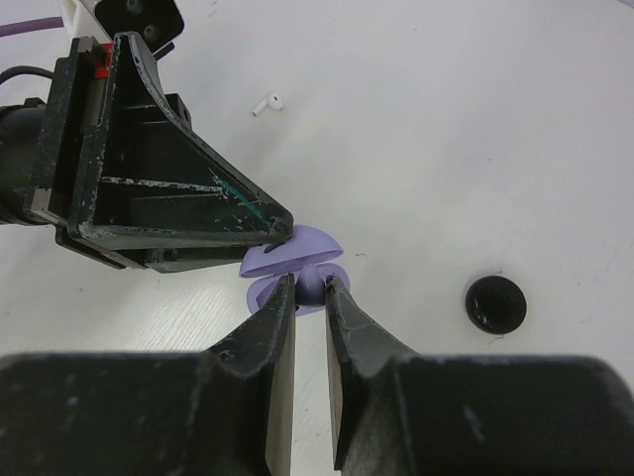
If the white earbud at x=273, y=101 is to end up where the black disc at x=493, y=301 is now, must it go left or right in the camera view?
Right.
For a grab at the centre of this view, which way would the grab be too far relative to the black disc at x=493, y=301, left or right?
Left.
